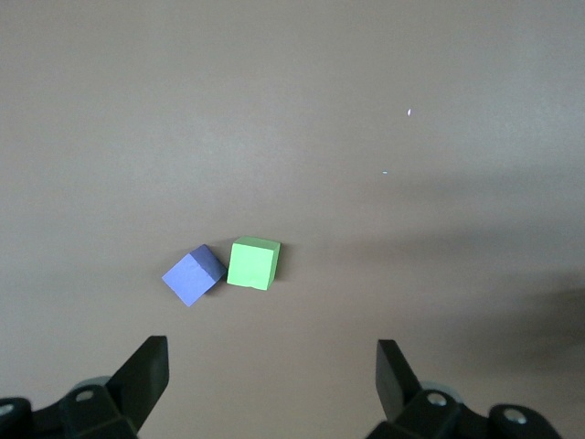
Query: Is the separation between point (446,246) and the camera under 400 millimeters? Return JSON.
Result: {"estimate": false}
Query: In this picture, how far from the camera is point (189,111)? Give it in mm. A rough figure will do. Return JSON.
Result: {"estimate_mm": 538}
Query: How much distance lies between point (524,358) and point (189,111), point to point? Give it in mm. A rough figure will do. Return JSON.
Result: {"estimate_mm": 642}
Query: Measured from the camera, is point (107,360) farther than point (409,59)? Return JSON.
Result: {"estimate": true}
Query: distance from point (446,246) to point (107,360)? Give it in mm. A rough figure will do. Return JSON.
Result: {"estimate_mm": 601}
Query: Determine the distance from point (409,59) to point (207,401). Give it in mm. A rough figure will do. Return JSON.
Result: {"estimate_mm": 634}
